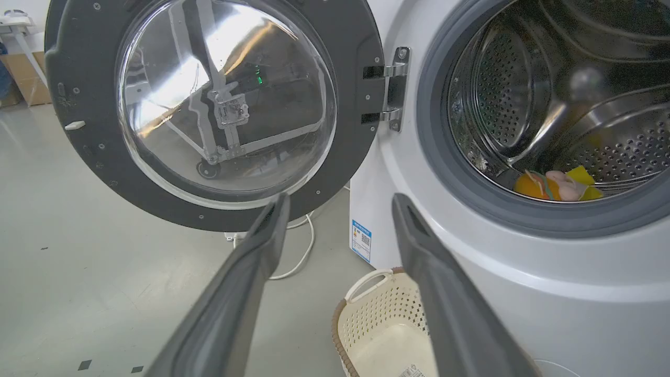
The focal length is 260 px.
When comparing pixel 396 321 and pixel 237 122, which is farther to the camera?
pixel 396 321

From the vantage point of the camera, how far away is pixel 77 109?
31.9 cm

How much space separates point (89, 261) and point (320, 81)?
36.83 inches

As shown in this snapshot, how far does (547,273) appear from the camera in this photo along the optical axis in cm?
35.7

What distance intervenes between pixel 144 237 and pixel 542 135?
1220 mm

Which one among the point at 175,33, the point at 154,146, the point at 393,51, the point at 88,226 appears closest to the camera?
the point at 175,33

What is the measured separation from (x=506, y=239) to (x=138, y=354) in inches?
30.08

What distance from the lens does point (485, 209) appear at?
15.97 inches

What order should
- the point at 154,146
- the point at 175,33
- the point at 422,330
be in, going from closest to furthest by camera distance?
1. the point at 175,33
2. the point at 154,146
3. the point at 422,330

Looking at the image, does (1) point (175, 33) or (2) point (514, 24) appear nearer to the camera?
(1) point (175, 33)

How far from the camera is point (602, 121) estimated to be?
1.691 feet

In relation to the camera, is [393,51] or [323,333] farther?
[323,333]

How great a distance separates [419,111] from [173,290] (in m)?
0.747

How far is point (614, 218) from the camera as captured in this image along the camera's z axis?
0.922ft

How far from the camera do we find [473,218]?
0.424 meters

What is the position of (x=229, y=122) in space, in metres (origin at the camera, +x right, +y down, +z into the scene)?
(-0.144, -0.089, 0.356)

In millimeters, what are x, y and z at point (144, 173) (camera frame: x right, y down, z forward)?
(-271, -19, 363)

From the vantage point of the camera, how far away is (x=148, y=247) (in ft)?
2.680

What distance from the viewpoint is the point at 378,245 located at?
0.629 m

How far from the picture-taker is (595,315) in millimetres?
312

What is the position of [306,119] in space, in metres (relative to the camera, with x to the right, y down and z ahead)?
(-0.038, -0.098, 0.371)

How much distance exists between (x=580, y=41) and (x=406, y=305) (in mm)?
663

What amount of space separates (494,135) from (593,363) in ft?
1.759
